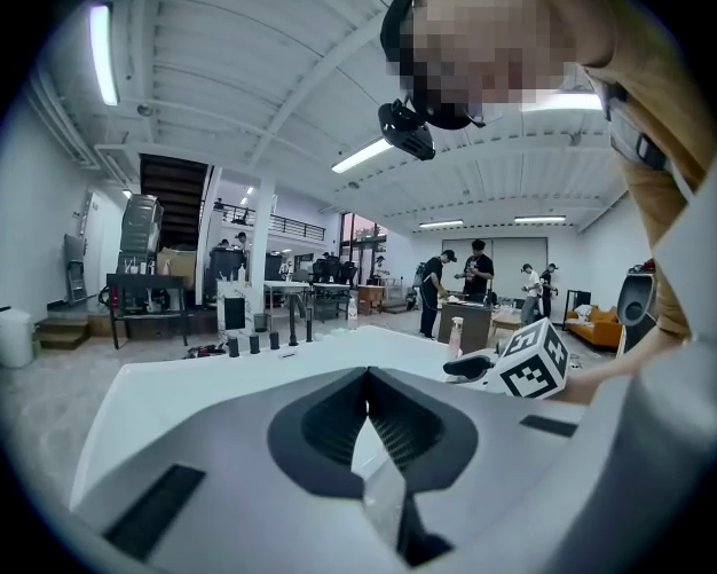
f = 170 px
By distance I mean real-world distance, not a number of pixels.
The spot at pixel 293,175 and the spot at pixel 323,331 are two hundred ninety-eight centimetres apart.
The distance of the spot at pixel 325,195 from the spot at pixel 340,332 is about three hundred thirty-four centimetres.
The distance from the spot at pixel 422,182 to the spot at pixel 300,337 is three hundred forty-eight centimetres.
Of the spot at pixel 422,182 and the spot at pixel 340,332, the more distant from the viewpoint is the spot at pixel 422,182.
